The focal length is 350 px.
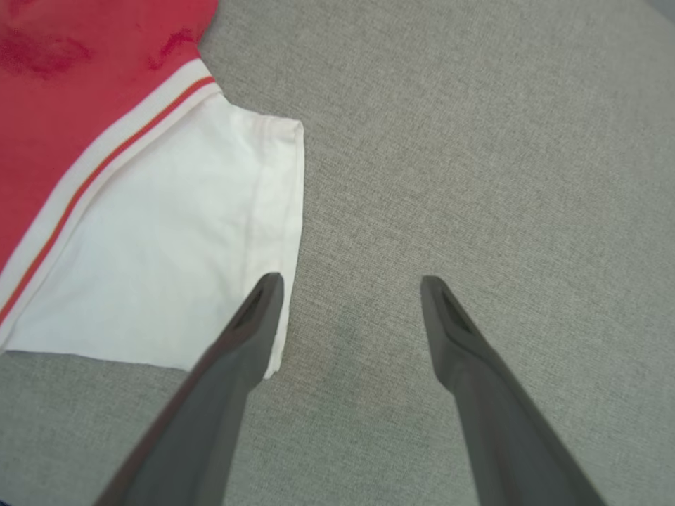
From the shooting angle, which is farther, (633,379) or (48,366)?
(633,379)

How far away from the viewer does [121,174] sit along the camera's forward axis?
16.2 centimetres

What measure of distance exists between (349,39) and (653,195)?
0.23 meters

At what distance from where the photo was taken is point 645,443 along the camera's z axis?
0.21 metres

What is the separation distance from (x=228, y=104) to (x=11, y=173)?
0.10 meters

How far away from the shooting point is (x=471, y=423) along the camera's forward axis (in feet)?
0.23

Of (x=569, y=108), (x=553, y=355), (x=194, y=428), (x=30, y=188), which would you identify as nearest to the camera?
(x=194, y=428)

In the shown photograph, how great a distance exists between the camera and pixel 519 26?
222 mm

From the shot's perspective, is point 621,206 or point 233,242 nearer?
point 233,242

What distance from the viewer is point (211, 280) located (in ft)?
0.54

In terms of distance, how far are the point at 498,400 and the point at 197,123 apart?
170 mm

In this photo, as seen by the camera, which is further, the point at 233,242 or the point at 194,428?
the point at 233,242

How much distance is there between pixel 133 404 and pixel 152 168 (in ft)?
0.36

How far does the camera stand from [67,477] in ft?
0.51

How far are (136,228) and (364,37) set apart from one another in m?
0.16

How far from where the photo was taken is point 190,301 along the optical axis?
163 mm

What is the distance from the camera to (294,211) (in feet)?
0.57

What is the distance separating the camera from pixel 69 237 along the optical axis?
0.513ft

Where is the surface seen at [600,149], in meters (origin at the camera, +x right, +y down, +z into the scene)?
(0.173, -0.068, 0.223)

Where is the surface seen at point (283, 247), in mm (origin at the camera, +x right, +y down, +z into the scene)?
(-26, -3, 171)

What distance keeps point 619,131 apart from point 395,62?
0.538ft

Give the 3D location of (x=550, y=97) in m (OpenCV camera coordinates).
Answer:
(0.136, -0.100, 0.218)

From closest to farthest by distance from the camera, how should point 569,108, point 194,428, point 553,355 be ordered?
point 194,428 < point 553,355 < point 569,108
